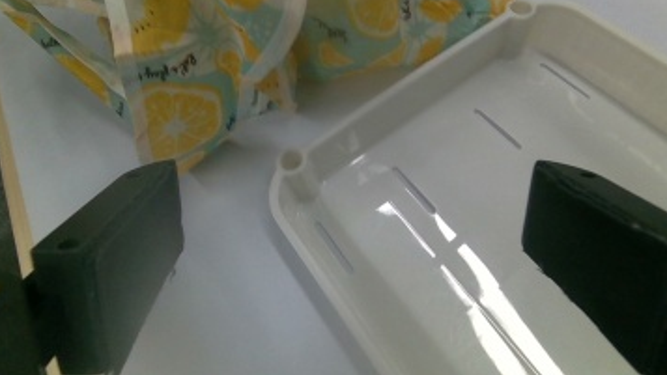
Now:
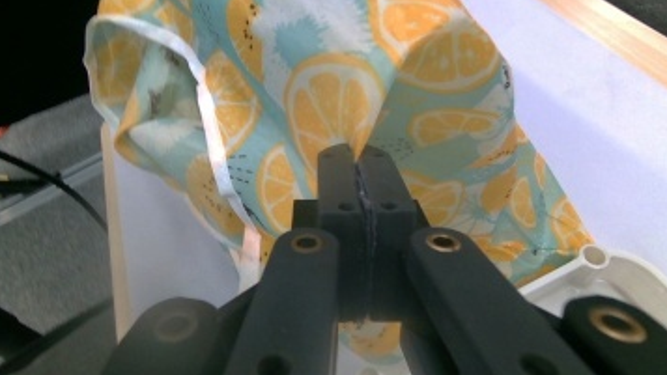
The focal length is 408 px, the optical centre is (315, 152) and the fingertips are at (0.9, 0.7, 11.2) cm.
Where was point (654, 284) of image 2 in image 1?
[582, 22]
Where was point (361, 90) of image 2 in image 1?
out of view
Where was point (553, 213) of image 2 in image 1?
out of view
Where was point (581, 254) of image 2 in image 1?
[508, 8]
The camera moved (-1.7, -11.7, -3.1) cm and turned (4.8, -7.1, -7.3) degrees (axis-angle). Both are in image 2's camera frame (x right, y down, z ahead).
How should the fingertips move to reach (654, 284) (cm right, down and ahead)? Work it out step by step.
Match in image 1: (582, 22)
Lens distortion: small
With the camera's turn undone = (582, 22) rotated by (-4.8, 7.1, 7.3) degrees = (668, 89)
Parallax in y = 89 − 284 = -195 px
Pixels from centre = 89 − 152 = -63 px
Depth = (focal length × move down − pixels from centre × move ahead) / parallax = (408 × (-11.7) − (-63) × (-3.1)) / (-195) = (-4773.6 − 195.3) / (-195) = -4968.9 / (-195) = 25.5 cm
Right of the camera ≈ 21.5 cm
Down from the camera ≈ 8.4 cm
Offset = (right, down, depth) − fingertips = (21.5, 8.4, 25.5) − (0.9, 0.7, 11.2) = (20.6, 7.7, 14.3) cm
Is that point where the fingertips would close? no
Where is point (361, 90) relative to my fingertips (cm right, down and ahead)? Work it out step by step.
Match in image 1: out of view, so can't triangulate
Depth ≈ 11.5 cm
Right of the camera = (x − centre x) × depth / focal length = (361 − 315) × 11.5 / 408 = 1.3 cm
Down from the camera = (y − centre y) × depth / focal length = (90 − 152) × 11.5 / 408 = -1.7 cm
Offset = (right, down, depth) − fingertips = (1.3, -1.7, 11.5) − (0.9, 0.7, 11.2) = (0.4, -2.4, 0.3) cm
Is that point where the fingertips would close? no
